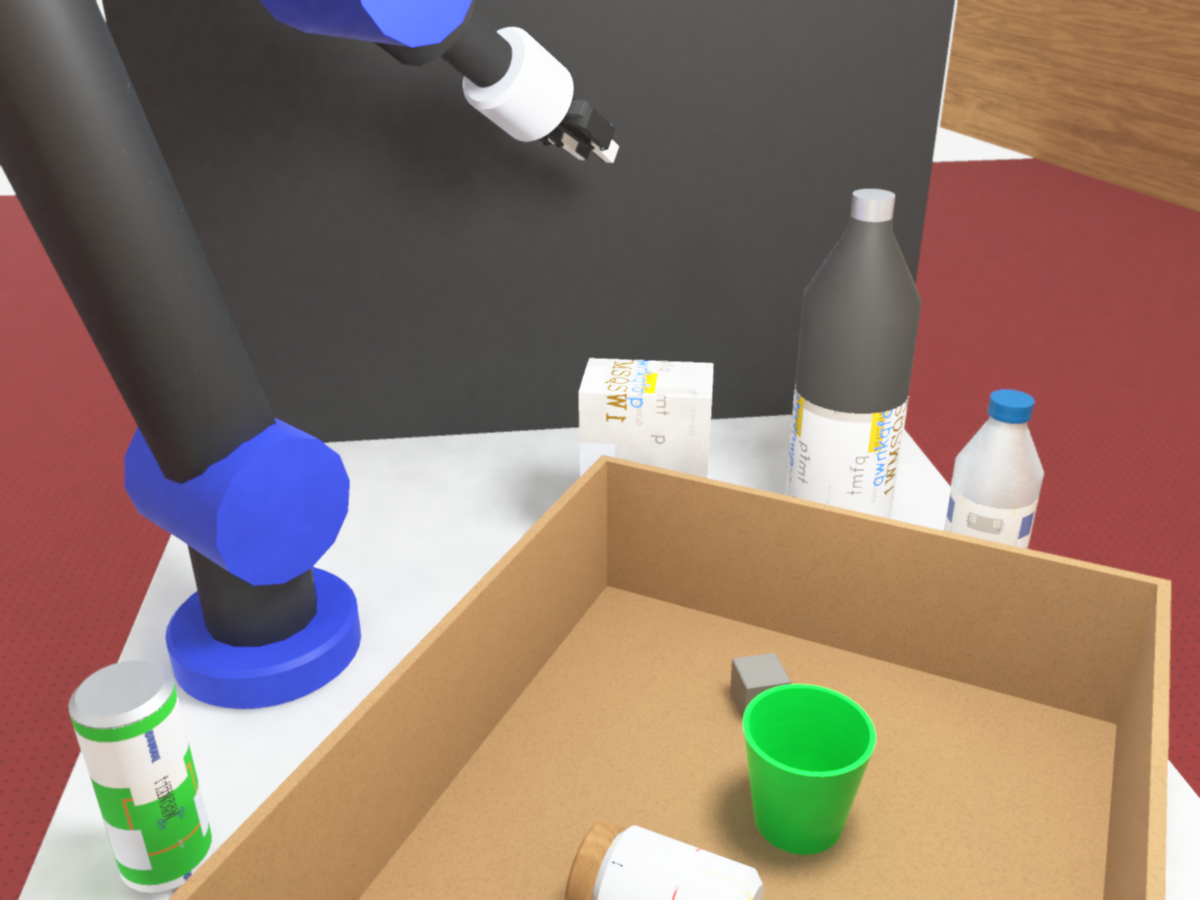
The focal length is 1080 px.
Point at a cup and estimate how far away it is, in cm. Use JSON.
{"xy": [810, 745], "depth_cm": 67.6}
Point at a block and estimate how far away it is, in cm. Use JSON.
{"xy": [755, 678], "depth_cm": 73.7}
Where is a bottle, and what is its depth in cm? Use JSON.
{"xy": [855, 366], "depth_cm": 80.3}
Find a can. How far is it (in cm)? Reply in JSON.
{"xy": [142, 774], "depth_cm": 58.2}
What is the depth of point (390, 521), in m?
0.981
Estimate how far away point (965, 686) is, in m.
0.776
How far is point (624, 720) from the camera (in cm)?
74.7
